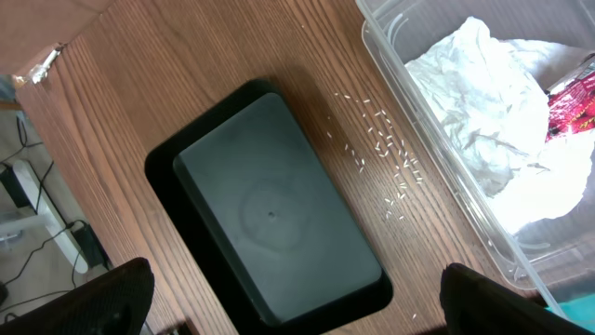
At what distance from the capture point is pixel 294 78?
0.342 metres

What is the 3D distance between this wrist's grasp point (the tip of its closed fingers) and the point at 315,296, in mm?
295

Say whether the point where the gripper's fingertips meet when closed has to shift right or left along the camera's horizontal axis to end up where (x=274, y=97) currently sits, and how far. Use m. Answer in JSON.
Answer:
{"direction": "left", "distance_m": 0.026}

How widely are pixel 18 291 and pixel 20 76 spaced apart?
1.960 meters

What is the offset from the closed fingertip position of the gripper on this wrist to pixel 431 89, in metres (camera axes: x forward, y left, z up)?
(0.170, -0.118, 0.103)

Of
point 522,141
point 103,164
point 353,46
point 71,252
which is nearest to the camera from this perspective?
point 522,141

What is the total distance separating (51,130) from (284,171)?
35.4cm

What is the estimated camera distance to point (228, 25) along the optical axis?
0.353 metres

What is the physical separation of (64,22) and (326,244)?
16.82 inches

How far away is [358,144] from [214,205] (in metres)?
0.193

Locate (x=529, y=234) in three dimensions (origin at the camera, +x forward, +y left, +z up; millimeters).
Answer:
(302, -233, -67)

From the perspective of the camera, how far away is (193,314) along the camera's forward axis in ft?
1.351

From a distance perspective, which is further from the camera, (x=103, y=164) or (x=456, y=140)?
(x=103, y=164)

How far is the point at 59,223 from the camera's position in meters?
1.583

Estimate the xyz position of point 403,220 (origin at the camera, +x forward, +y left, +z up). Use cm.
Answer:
(33.3, -11.6, -5.7)

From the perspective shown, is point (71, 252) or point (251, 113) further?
point (71, 252)

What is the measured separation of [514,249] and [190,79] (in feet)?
1.226

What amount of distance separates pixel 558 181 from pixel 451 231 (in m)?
0.104

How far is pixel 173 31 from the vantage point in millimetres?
369

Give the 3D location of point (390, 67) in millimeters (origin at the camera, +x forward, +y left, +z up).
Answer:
(313, -96, 105)

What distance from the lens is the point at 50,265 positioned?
164.1 centimetres

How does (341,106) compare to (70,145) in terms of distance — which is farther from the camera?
(70,145)

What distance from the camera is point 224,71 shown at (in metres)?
0.360

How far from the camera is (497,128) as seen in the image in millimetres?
231

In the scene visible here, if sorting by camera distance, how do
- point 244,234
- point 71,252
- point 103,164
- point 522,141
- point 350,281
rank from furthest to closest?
point 71,252, point 103,164, point 244,234, point 350,281, point 522,141

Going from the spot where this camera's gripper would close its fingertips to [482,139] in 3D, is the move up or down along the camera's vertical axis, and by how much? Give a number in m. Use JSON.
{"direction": "up", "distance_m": 0.056}

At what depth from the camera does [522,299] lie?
0.230ft
